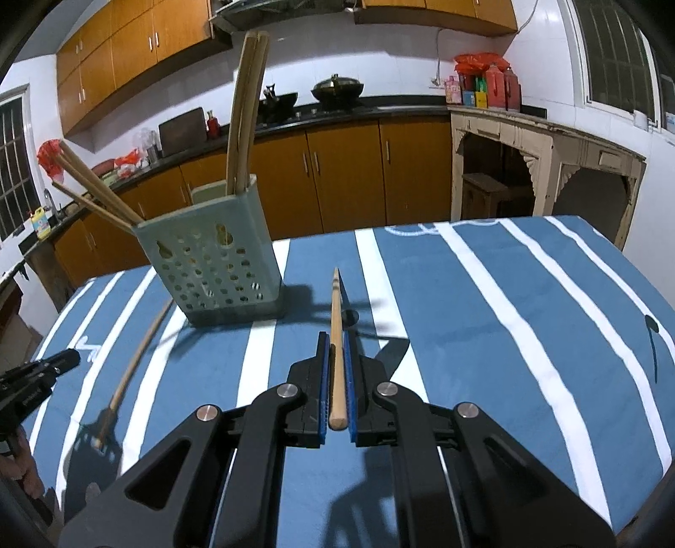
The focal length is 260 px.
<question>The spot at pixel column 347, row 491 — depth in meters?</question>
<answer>0.13 meters</answer>
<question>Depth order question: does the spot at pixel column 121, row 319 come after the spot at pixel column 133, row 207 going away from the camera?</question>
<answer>no</answer>
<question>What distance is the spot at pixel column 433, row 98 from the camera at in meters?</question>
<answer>1.52 meters</answer>
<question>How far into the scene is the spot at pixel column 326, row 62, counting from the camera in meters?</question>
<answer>1.38 meters</answer>
